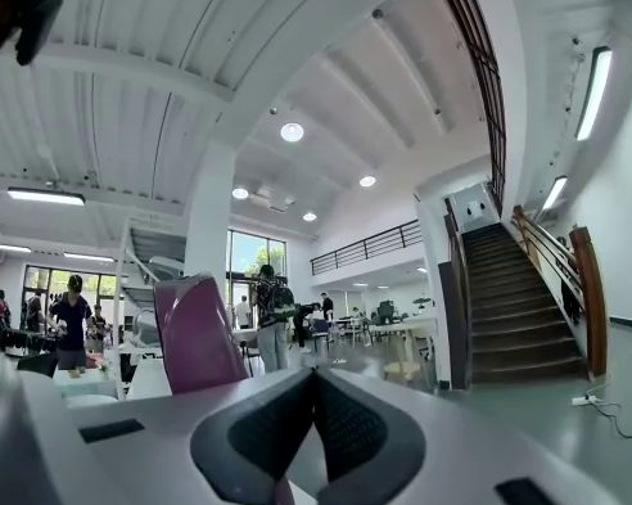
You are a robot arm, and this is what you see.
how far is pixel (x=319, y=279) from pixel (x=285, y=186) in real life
about 13.0 feet
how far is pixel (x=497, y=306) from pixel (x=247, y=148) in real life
about 22.9 feet
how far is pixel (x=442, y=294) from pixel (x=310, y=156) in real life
about 20.2 feet
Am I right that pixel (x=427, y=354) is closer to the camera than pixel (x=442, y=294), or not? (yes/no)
no
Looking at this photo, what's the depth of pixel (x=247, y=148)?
about 18.1 feet
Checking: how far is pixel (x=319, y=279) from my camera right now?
about 26.7 feet
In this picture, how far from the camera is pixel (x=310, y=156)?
about 21.0 feet
